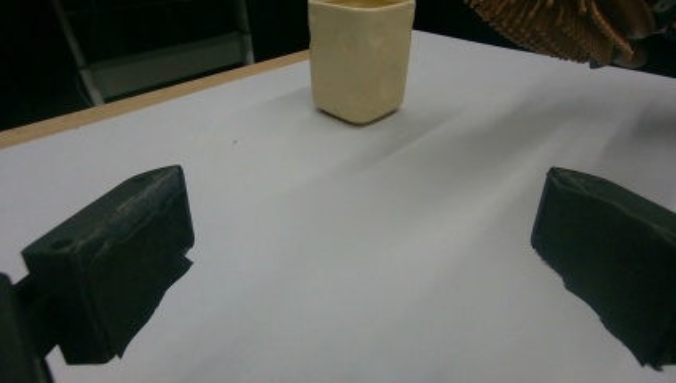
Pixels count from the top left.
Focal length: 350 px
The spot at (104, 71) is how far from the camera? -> 1416 millimetres.
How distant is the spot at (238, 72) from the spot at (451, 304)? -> 500 millimetres.
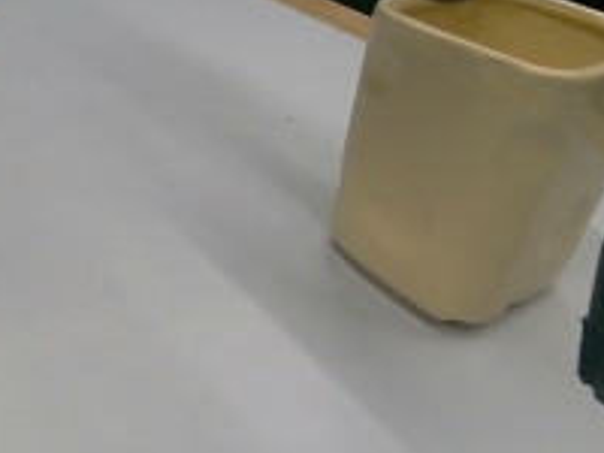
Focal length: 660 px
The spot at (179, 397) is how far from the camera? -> 221 millimetres.
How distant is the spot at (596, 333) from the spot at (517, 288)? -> 176 millimetres.
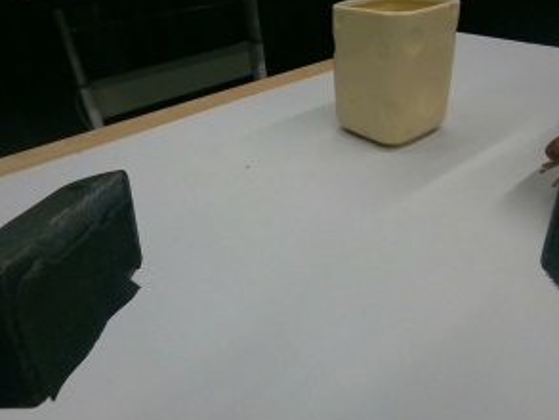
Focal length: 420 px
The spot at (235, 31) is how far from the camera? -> 1819 millimetres.
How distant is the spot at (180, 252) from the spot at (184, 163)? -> 126 millimetres.
